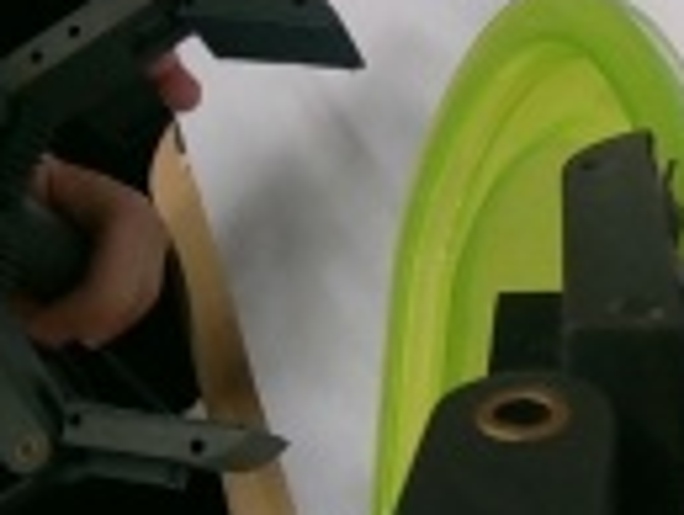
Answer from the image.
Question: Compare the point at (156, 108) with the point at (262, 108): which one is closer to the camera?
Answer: Closer: the point at (156, 108)

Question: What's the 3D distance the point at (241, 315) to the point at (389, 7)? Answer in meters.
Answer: Straight line: 0.106 metres.

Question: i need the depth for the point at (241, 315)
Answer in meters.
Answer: Around 0.370 metres.

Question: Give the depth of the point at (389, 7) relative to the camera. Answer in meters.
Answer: It's roughly 0.367 metres from the lens.

